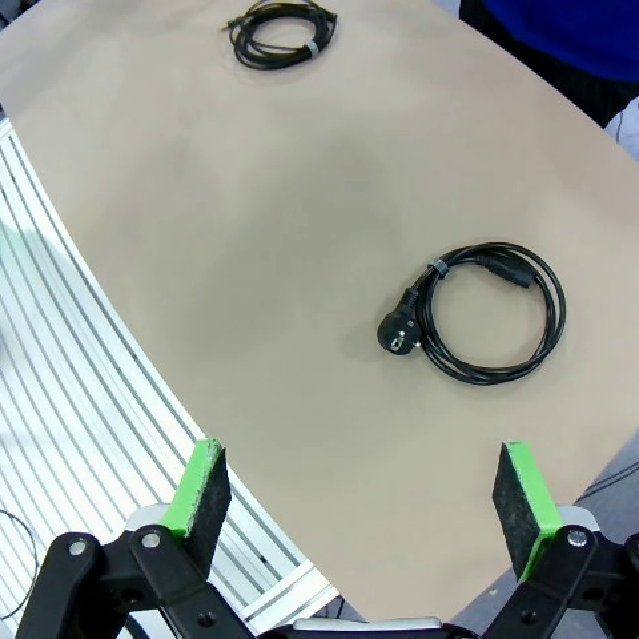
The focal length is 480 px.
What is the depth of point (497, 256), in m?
0.475
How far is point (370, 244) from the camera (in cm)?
49.5
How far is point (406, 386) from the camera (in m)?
0.457
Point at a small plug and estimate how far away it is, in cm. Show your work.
Pixel: (400, 333)
Opposite edges: (382, 321), (416, 321)
Size in the image = 416 - 382 = 34 px
Real size ≈ 3.0 cm
Distance = focal length * real size / size in the image = 480 * 3.0 / 34 = 42.4 cm
